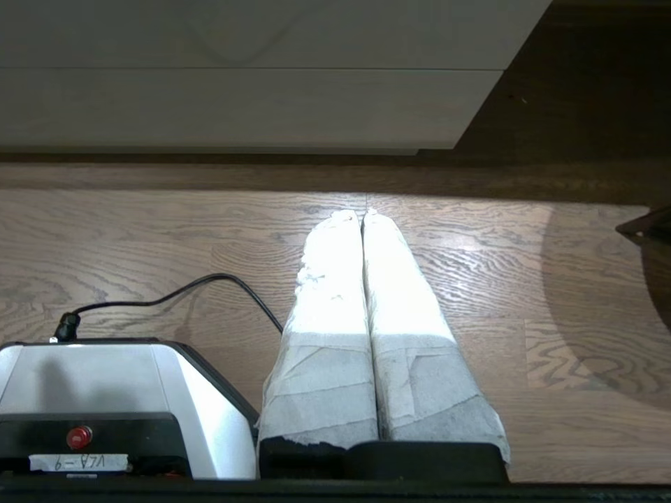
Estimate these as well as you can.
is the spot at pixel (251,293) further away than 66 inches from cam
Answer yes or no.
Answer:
No
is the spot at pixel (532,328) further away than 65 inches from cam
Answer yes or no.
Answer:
No
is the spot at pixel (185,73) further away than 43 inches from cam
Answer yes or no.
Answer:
No
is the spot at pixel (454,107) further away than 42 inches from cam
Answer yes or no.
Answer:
No
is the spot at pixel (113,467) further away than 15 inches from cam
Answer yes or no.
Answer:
Yes
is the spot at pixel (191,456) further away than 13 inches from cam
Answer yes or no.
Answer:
Yes
